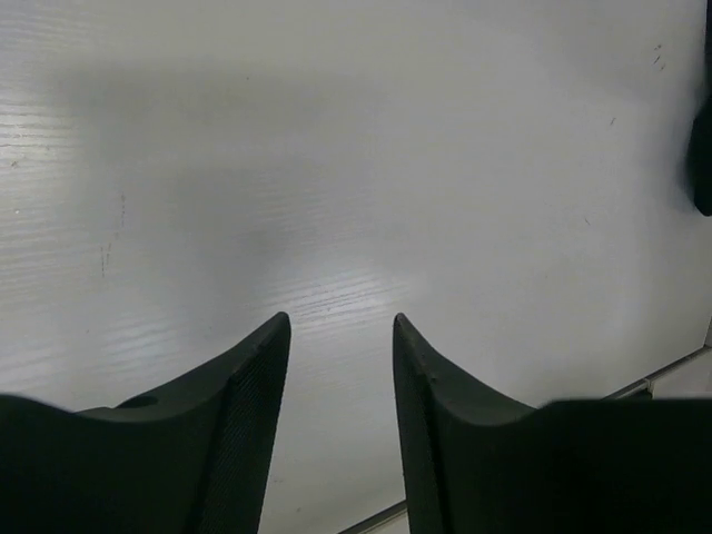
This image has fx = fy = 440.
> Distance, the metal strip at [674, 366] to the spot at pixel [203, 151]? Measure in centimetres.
Roughly 72.4 centimetres.
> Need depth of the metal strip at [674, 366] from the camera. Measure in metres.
Around 0.647 metres.
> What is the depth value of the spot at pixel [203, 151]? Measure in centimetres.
24.0 centimetres, roughly.
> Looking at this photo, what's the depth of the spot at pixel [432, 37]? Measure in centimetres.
The spot at pixel [432, 37] sits about 29.3 centimetres away.
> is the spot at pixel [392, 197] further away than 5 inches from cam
Yep
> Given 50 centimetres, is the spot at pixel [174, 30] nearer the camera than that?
Yep
